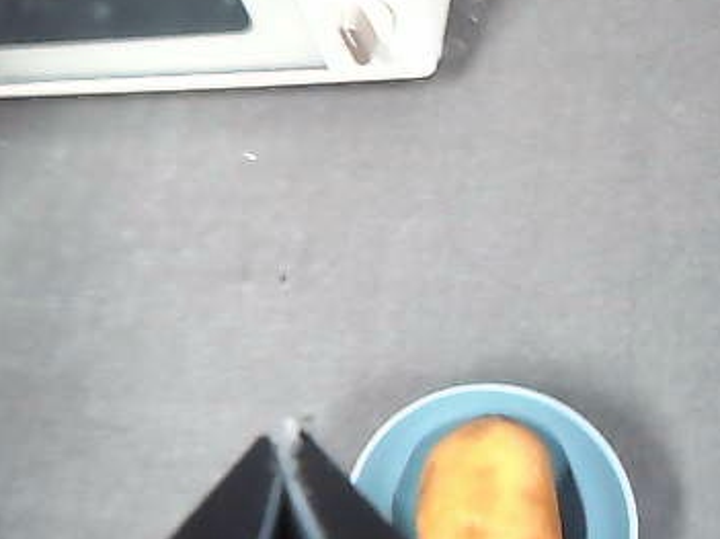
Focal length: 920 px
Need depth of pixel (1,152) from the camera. 64.4 cm
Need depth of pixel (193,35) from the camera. 54.3 cm
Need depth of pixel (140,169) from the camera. 60.1 cm
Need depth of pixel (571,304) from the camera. 48.2 cm
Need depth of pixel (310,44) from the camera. 53.3 cm
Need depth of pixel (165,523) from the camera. 48.3 cm
